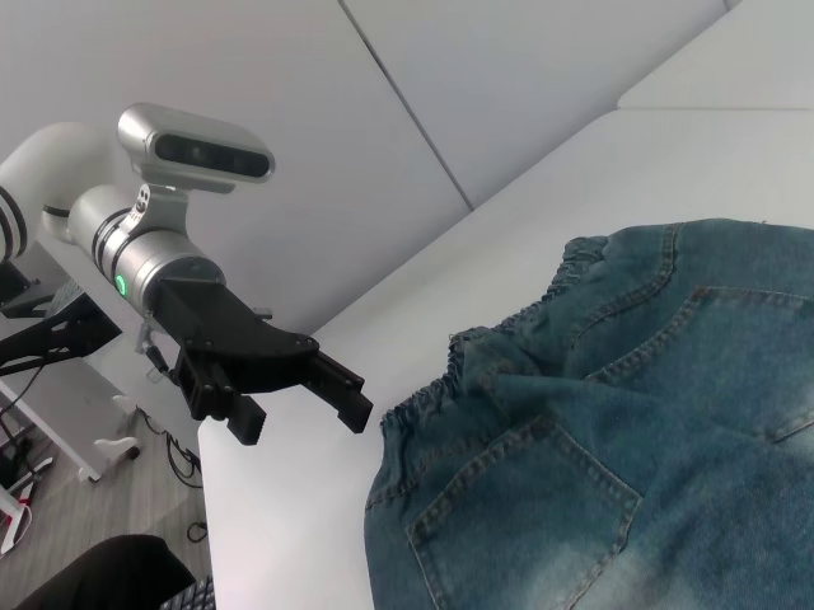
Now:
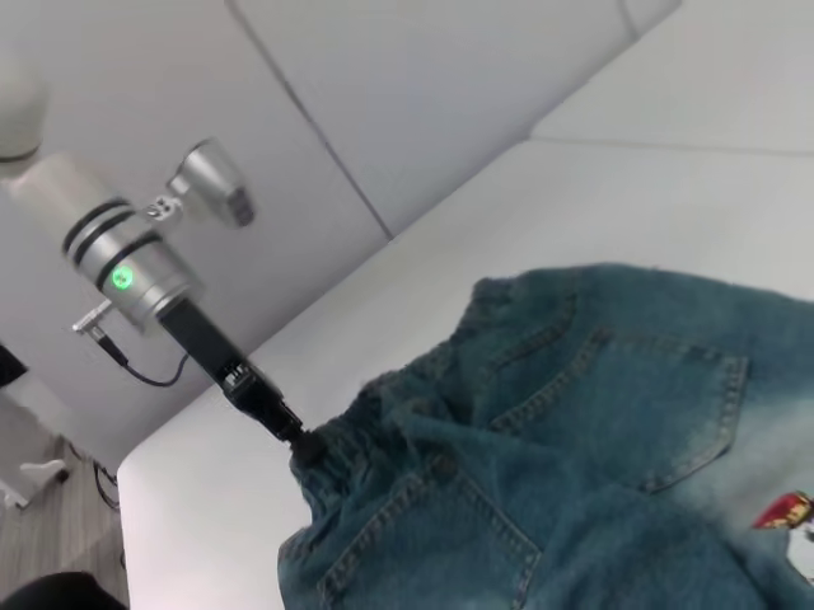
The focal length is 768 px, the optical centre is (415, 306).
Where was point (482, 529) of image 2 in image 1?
[577, 476]
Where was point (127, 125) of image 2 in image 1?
[221, 88]
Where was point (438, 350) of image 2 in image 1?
[528, 309]
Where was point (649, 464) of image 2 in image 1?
[759, 416]
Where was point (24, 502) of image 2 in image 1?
[97, 476]
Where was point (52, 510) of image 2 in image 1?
[123, 485]
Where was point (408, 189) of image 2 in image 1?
[492, 162]
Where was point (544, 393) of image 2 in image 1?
[642, 349]
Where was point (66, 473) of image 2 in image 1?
[138, 450]
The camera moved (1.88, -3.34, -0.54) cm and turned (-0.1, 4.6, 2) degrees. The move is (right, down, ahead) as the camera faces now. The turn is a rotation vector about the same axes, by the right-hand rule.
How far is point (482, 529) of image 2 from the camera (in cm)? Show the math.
In image 1: (577, 476)
Lens distortion: small
Without the rotation = (577, 476) rotated by (0.1, -4.6, -2) degrees = (519, 468)
Parallax in y = 468 - 529 = -61 px
Pixels from centre = 468 - 306 = 162 px
Depth = (focal length · move down - pixels from centre · move ahead) / parallax = (768 · (-3.34) - 162 · (-0.54)) / (-61) = (-2565.12 - (-87.48)) / (-61) = -2477.64 / (-61) = 40.6 cm
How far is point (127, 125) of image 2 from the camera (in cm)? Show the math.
In image 1: (221, 88)
Lens distortion: small
Without the rotation = (221, 88) rotated by (0.1, -4.6, -2) degrees = (146, 89)
Parallax in y = 89 - 125 = -36 px
Pixels from centre = 89 - 306 = -217 px
Depth = (focal length · move down - pixels from centre · move ahead) / parallax = (768 · (-3.34) - (-217) · (-0.54)) / (-36) = (-2565.12 - 117.18) / (-36) = -2682.3 / (-36) = 74.5 cm
